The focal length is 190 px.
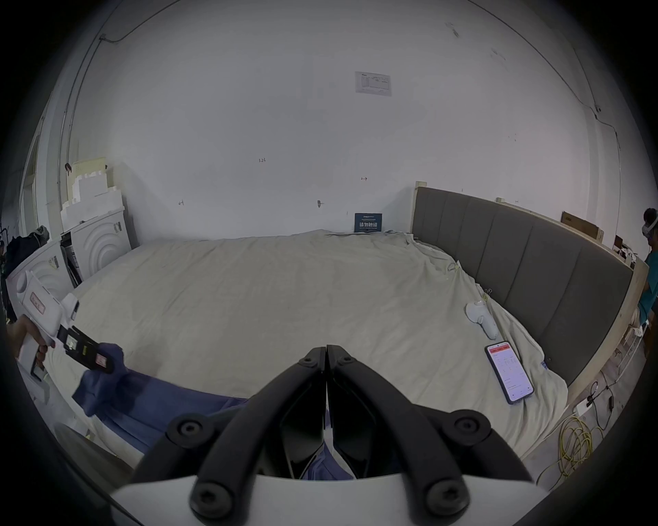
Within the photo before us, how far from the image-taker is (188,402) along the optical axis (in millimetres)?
236

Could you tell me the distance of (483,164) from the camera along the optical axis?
103.0cm

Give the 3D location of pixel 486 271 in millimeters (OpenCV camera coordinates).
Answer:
(513, 24, 503)

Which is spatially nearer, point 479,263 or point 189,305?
point 189,305

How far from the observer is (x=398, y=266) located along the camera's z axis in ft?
2.31

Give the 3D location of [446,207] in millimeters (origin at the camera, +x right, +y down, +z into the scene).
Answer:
(521, -250, 744)

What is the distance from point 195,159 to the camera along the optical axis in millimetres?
963

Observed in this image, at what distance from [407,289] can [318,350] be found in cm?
52.7

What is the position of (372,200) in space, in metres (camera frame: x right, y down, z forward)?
(0.265, -0.392, 1.154)

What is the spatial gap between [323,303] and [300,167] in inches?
34.32

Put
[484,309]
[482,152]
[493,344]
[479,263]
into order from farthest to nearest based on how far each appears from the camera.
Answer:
[482,152], [479,263], [484,309], [493,344]

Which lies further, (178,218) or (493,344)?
(178,218)

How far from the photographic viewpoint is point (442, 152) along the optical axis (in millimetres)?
1014

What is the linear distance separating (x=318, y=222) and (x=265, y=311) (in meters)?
0.81

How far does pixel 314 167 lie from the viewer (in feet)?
3.47

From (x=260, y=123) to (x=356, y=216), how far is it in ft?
2.76

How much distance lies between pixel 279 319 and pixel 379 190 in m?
0.99

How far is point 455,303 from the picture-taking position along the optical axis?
489mm

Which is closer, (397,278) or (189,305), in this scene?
(189,305)

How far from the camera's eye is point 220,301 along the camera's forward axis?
526mm

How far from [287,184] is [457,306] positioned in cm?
106.1

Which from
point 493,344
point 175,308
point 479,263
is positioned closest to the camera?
point 493,344

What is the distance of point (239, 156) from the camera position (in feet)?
3.26
